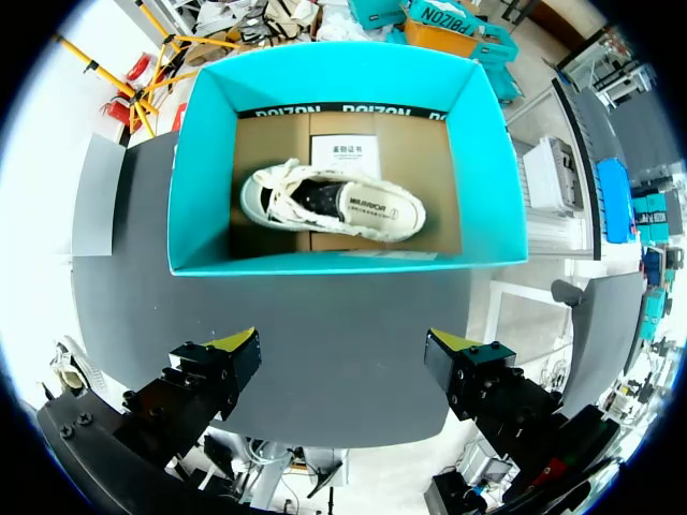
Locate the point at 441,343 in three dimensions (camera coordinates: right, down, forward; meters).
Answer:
(0.048, 0.044, 0.099)

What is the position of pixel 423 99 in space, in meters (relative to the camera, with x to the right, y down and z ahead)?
(0.130, -0.257, 0.293)

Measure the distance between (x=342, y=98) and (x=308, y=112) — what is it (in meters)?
0.067

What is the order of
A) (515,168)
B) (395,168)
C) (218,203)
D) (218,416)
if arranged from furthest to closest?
(395,168) > (218,203) > (515,168) > (218,416)

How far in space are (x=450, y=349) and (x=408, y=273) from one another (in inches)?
10.48

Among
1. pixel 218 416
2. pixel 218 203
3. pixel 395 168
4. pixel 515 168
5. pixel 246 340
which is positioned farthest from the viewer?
pixel 395 168

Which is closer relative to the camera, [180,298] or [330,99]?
[330,99]

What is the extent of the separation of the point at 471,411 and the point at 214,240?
0.337m

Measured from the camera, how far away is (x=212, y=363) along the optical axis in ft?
0.221

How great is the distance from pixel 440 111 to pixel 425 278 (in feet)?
0.968

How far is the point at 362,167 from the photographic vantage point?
0.345 m

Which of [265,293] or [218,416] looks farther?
[265,293]

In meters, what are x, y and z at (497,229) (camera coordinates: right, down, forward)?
(0.200, -0.034, 0.248)

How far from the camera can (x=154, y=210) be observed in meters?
0.344

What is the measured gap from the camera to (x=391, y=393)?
0.354 m

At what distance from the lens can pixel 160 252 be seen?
34.5 centimetres

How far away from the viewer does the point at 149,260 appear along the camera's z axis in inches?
13.58

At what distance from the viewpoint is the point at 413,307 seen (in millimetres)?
351

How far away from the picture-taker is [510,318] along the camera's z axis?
1.639 feet

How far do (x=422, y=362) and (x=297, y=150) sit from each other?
1.379 ft

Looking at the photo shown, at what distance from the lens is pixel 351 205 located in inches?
11.95

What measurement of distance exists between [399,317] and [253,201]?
283mm
